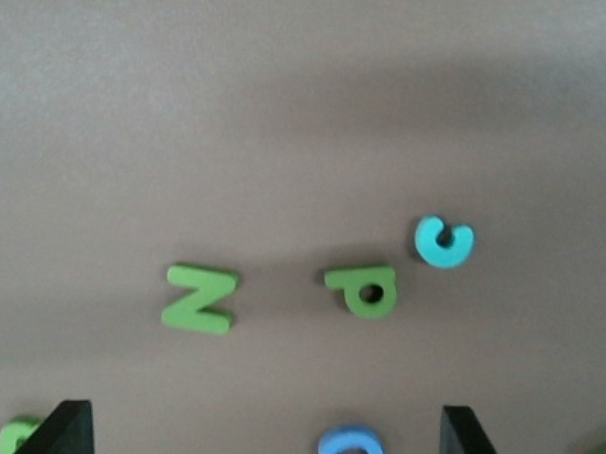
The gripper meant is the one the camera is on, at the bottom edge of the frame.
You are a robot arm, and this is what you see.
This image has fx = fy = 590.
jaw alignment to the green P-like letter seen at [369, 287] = Right 4cm, then up 2cm
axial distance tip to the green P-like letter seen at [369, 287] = 12cm
